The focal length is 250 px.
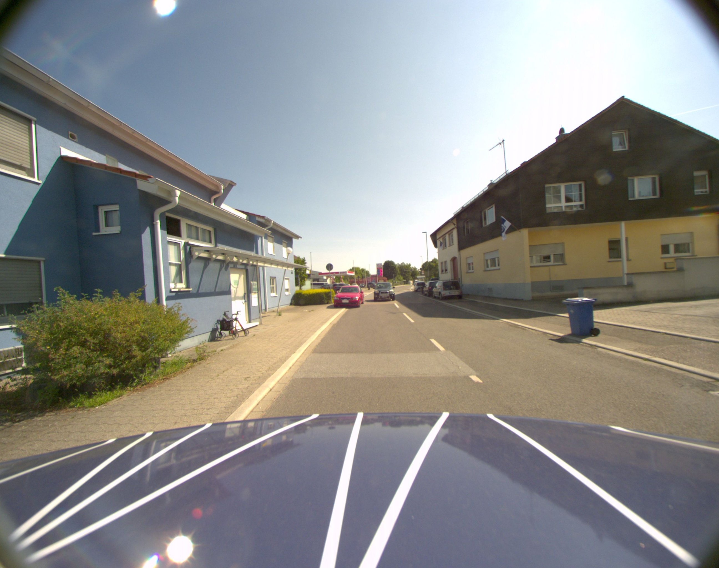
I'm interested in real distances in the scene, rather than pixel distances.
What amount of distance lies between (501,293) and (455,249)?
30.3 ft

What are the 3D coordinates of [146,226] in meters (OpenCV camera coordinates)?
(-4.77, -1.34, 5.61)

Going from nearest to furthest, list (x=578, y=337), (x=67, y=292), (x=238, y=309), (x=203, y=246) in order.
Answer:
(x=67, y=292) → (x=578, y=337) → (x=203, y=246) → (x=238, y=309)

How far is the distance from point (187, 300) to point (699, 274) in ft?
62.0

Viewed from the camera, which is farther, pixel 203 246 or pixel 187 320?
pixel 203 246

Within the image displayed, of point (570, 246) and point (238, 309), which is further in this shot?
point (570, 246)

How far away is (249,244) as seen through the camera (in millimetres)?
10042

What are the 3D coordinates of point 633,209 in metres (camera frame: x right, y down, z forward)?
(15.00, -4.23, 13.87)

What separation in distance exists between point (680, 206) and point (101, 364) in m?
24.1

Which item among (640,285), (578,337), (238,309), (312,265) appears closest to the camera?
(578,337)

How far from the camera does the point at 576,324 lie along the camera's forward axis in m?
6.33

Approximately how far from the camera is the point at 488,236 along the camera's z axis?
18316 mm

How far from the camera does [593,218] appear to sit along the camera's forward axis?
14019 mm

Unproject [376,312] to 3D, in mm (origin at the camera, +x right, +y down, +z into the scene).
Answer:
(916, 1466, 14513)

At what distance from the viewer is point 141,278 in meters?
5.43

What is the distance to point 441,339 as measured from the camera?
7372 millimetres

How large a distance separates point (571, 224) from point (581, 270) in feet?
10.6

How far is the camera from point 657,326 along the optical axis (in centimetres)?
695

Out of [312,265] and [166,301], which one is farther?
[312,265]

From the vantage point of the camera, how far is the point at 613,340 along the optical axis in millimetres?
6213

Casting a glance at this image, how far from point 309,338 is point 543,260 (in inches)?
784

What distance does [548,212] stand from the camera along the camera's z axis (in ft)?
47.7

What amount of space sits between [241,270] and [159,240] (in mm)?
3488
